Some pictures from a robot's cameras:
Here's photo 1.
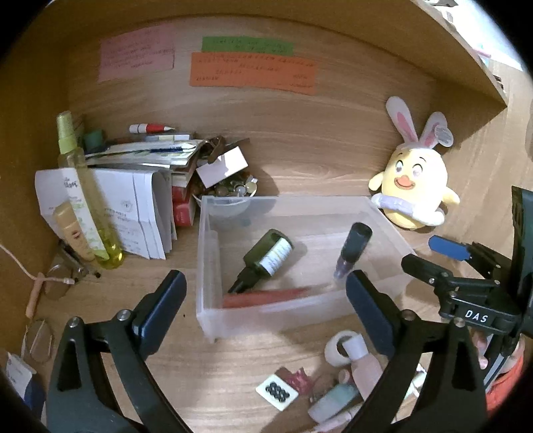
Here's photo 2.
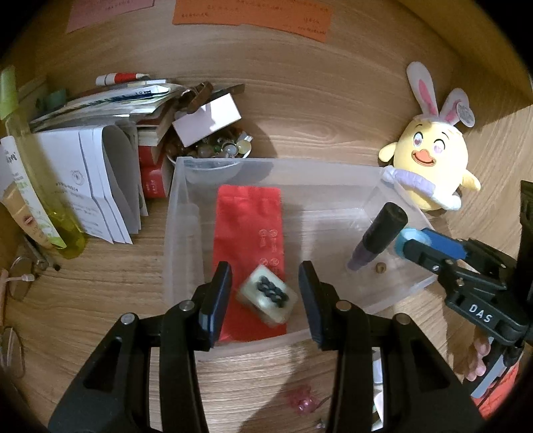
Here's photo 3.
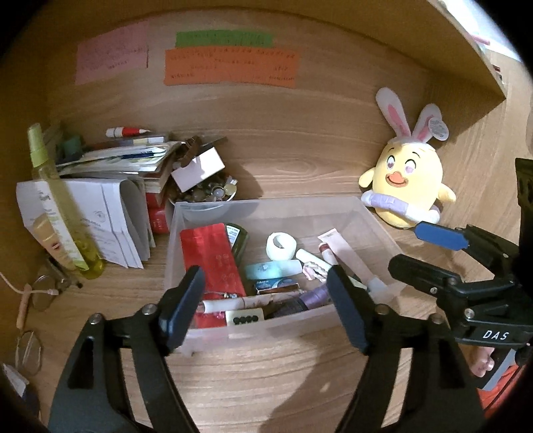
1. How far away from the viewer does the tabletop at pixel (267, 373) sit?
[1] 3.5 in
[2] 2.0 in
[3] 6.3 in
[3] 6.3 in
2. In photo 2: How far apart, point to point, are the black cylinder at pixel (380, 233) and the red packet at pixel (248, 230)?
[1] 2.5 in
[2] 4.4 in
[2] 4.4 in
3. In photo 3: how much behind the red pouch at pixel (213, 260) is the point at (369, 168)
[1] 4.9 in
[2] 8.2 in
[2] 8.2 in
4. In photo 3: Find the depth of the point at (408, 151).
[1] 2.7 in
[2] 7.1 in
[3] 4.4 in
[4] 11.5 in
[4] 11.5 in
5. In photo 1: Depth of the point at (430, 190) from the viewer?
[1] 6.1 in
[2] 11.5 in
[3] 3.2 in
[2] 11.5 in
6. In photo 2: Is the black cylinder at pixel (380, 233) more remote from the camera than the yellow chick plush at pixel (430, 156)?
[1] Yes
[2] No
[2] No
